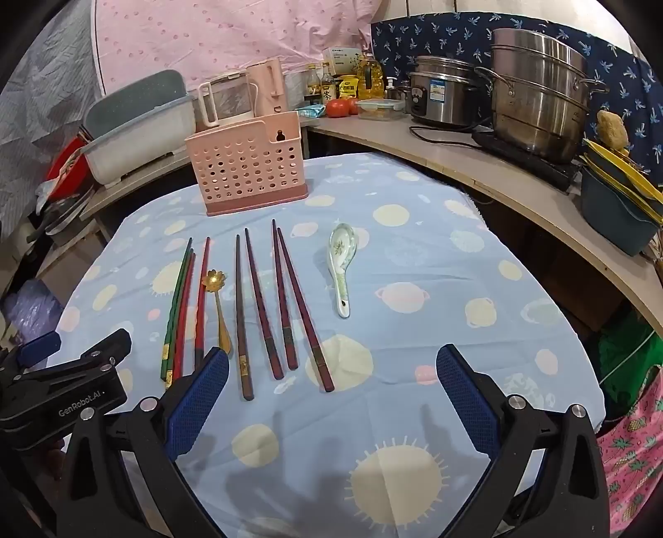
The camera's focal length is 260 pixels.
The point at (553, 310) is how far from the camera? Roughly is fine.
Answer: It's 21 cm away.
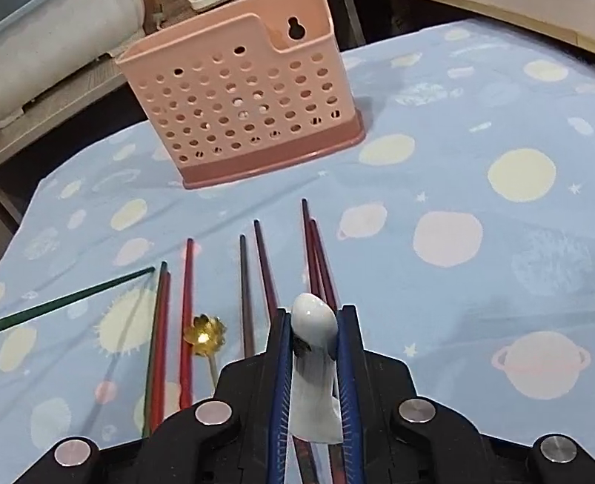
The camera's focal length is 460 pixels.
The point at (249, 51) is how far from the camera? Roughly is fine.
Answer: It's 34 cm away.
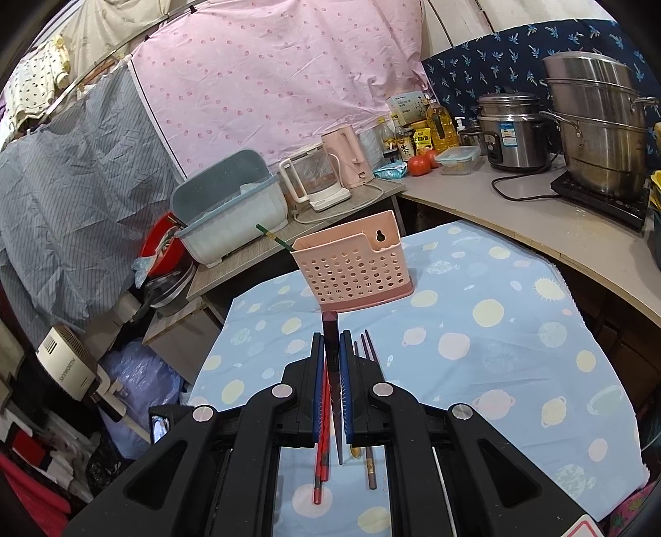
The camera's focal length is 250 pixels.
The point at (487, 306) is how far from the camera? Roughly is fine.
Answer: It's 35 cm away.
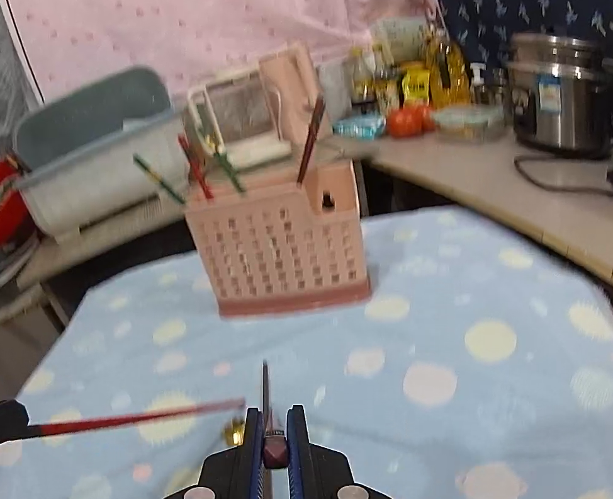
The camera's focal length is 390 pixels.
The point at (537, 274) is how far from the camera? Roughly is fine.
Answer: It's 41 cm away.
